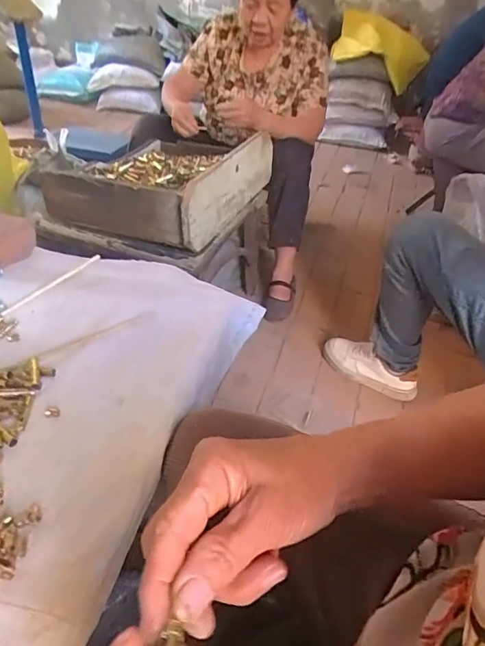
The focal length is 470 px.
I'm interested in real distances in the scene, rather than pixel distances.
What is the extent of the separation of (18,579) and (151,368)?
220 millimetres

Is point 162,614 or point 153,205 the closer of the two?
point 162,614

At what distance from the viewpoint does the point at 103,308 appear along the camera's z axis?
55.4 centimetres

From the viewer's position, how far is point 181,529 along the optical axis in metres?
0.225

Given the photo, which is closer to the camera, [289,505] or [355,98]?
[289,505]

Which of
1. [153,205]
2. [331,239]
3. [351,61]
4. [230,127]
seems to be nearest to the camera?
[153,205]

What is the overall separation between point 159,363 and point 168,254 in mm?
523

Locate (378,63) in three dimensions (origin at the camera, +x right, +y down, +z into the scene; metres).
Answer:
(0.714, -1.362, 2.445)

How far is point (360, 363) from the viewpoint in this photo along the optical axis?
1261 millimetres

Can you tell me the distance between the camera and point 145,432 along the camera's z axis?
0.432m

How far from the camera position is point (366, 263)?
1794mm

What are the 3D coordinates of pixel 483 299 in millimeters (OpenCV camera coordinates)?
(436, -43, 843)

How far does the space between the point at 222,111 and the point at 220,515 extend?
119.7cm

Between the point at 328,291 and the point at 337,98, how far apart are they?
1.413 metres

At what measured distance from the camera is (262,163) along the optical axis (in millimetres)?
1198

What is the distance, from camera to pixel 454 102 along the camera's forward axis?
1.676 m

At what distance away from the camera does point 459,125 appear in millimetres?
1727

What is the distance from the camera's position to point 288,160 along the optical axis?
132.7cm

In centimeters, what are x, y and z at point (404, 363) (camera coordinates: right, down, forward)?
(40.7, 10.2, 117.0)

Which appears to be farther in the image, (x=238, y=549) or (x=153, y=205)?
(x=153, y=205)

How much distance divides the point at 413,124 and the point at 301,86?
135.8 cm

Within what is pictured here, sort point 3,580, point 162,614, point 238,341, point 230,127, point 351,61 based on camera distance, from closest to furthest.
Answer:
1. point 162,614
2. point 3,580
3. point 238,341
4. point 230,127
5. point 351,61

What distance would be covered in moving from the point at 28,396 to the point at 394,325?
33.75 inches
